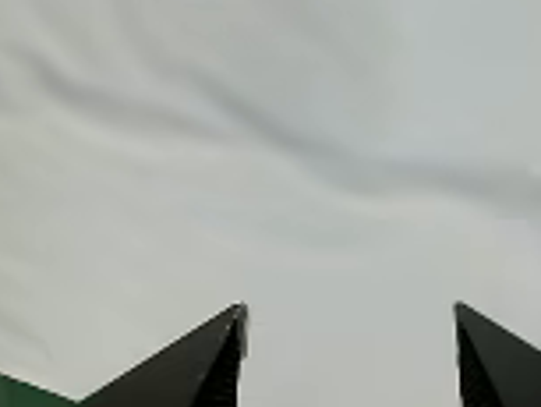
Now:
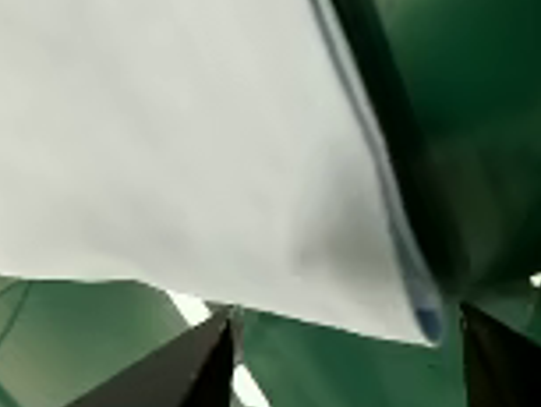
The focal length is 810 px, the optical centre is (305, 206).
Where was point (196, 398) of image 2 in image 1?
on the gripper
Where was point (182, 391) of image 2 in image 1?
on the gripper
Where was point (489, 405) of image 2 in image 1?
on the gripper
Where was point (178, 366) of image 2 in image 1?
on the gripper
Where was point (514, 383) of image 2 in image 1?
on the gripper
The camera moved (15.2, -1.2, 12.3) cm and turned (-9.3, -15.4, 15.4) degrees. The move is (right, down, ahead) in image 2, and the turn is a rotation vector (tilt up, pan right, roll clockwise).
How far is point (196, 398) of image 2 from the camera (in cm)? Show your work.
Same point in image 1: it moves with the camera, so can't triangulate
Depth by eye ~ 16.3 cm
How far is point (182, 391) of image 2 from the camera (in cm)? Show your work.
Same point in image 1: it moves with the camera, so can't triangulate
Depth by eye ~ 15.4 cm
